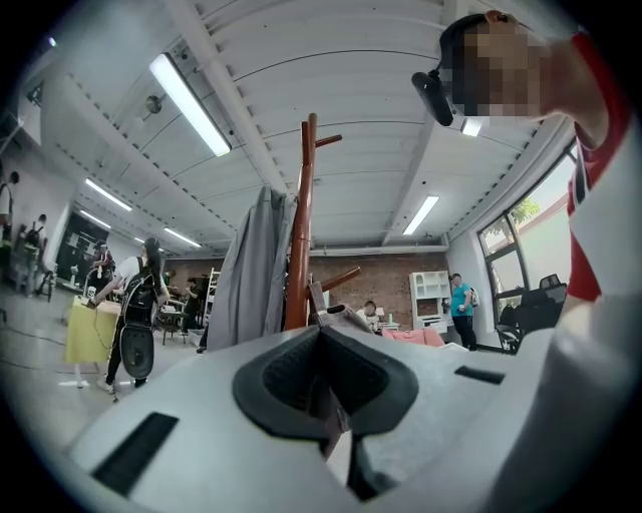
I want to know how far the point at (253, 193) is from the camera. approx. 2.29 m
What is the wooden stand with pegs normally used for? It is normally used for hanging up coats, clothes or bags.
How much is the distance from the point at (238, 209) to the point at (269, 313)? approx. 3.08 m
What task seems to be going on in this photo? The gripper seems to be working near a wooden stand with grey cloth hanging on it, possibly to handle the cloth.
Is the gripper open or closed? The gripper looks at least partly open, with a gap visible between its dark jaws.
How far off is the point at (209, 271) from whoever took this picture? approx. 4.31 m
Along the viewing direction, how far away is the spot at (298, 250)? approx. 0.24 m
